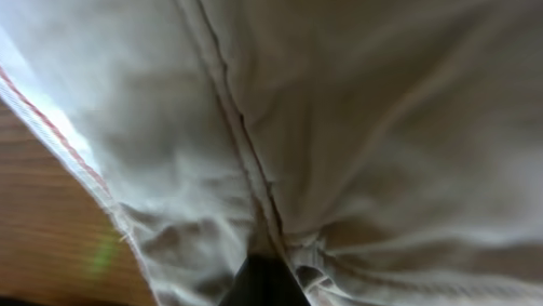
Looking through the camera, point column 542, row 188 is about 8 centimeters away.
Relative to the camera, point column 189, row 54 sits at a depth of 8 centimeters.
The distance between the lens and point column 266, row 35 is 8 centimeters.
The estimated depth of point column 439, row 28 from the camera is 7 centimeters.
In camera coordinates, point column 271, row 283 has a depth of 8 centimeters.
